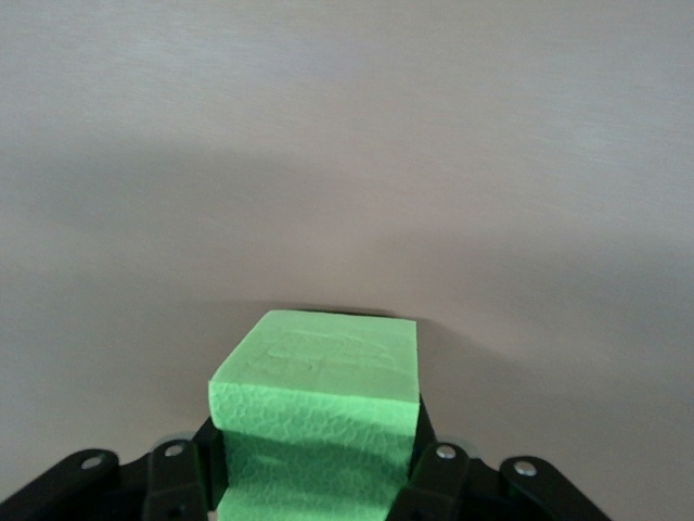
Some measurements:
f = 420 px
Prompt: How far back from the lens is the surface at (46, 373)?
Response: around 0.213 m

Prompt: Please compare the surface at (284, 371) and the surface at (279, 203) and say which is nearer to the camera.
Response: the surface at (284, 371)

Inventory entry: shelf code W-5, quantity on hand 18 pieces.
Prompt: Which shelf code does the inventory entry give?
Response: Shelf code W-5

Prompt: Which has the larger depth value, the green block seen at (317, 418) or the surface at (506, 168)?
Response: the surface at (506, 168)

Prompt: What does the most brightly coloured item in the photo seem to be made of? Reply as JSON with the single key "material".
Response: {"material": "foam"}

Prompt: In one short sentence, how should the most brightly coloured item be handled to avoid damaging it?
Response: Hold it with light pressure, because it looks soft and could dent if squeezed hard.

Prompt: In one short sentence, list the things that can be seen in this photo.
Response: A green block, two black gripper fingers with metal screws, and a plain greyish surface are in view.

